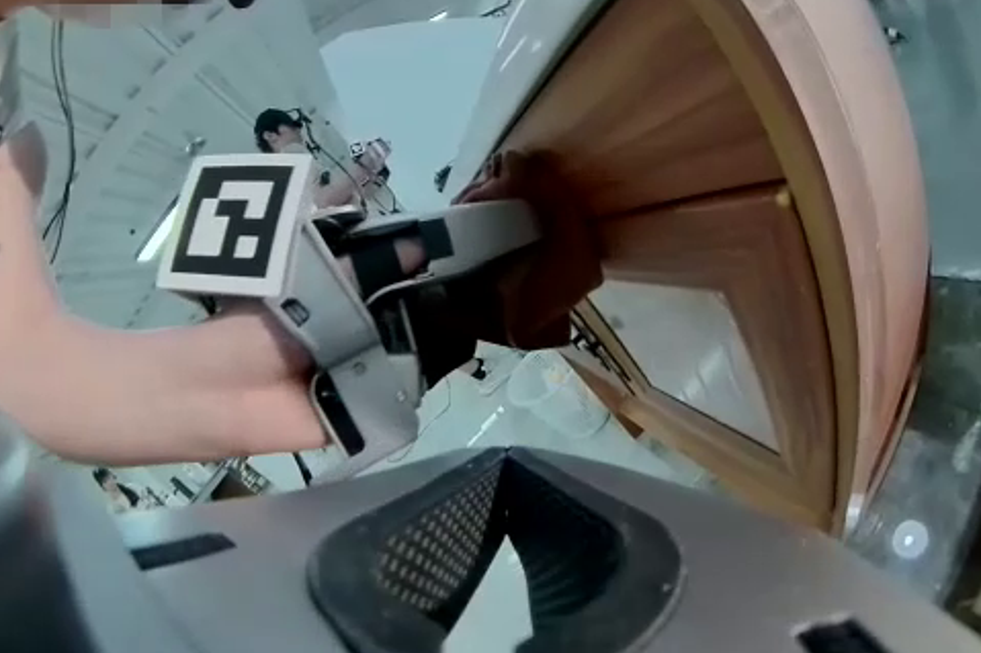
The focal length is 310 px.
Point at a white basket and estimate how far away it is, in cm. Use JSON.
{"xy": [564, 394], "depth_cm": 84.6}
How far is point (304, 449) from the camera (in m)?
0.126
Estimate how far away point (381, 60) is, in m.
3.064
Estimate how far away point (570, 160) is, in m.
0.146
